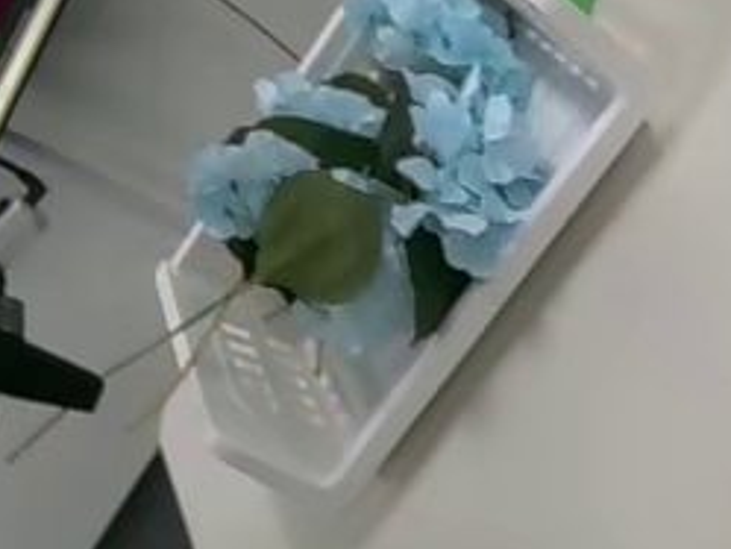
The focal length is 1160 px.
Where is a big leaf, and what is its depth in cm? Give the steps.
Pixel: (324, 239)
Endpoints: (261, 222), (381, 252)
Size in the image = sqrt((381 - 261)^2 + (252 - 222)^2) = 124 px
Physical size ≈ 7.7 cm
Depth = focal length * physical size / size in the image = 1160 * 7.7 / 124 = 72.0 cm
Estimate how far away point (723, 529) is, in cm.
56.9
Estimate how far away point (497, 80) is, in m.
0.79
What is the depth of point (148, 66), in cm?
236.6
